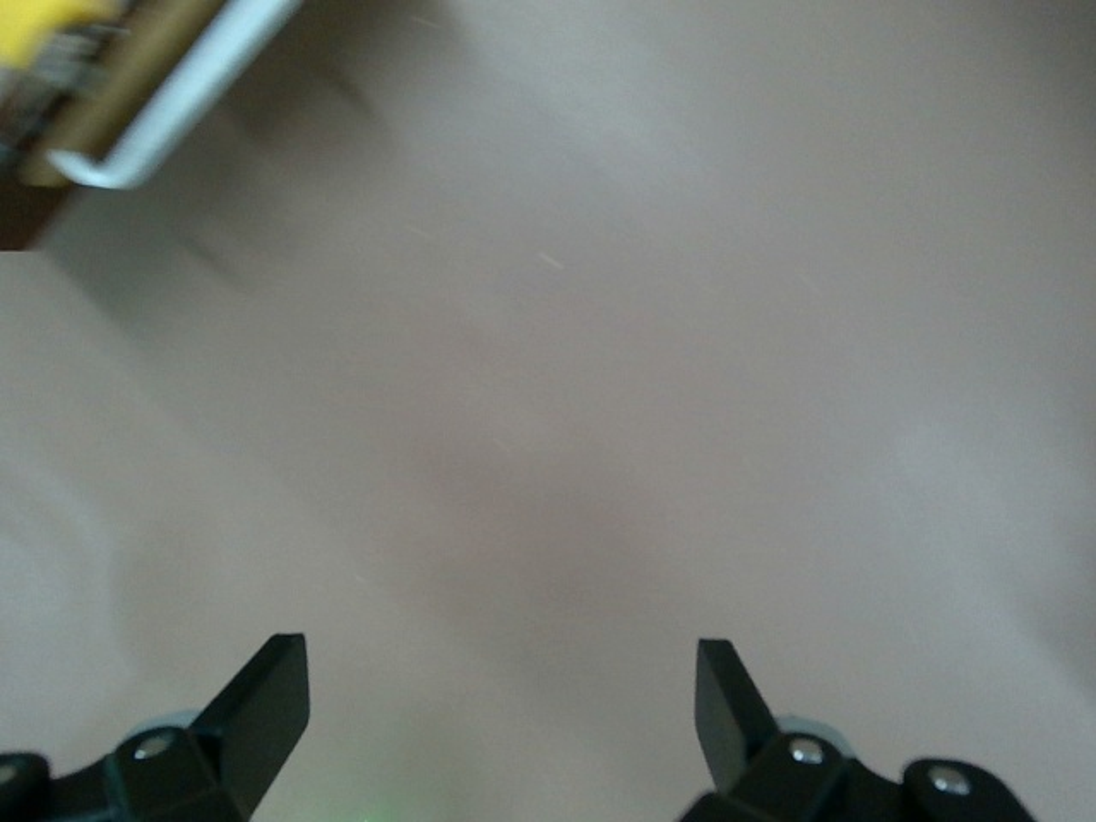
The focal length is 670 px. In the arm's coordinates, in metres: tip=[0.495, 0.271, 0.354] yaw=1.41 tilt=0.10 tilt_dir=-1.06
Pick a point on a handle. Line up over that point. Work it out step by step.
Handle: at (173, 103)
Spot straight below the gripper: (570, 407)
Offset right in the picture ≈ -0.210 m
Offset up in the picture ≈ 0.193 m
Picture right, in the arm's axes = (cos(yaw), sin(yaw)) = (cos(1.41), sin(1.41)) = (0.160, 0.987)
Picture up, in the arm's axes = (-sin(yaw), cos(yaw)) = (-0.987, 0.160)
Move = offset right * picture right + offset up * picture up = -0.210 * (0.160, 0.987) + 0.193 * (-0.987, 0.160) = (-0.224, -0.176) m
Goal = tip + move = (0.495, 0.271) + (-0.224, -0.176) = (0.271, 0.095) m
Distance to move = sqrt((-0.224)^2 + (-0.176)^2) = 0.285 m
Lined up before the move (within 0.02 m)? 0.285 >= 0.02, so no
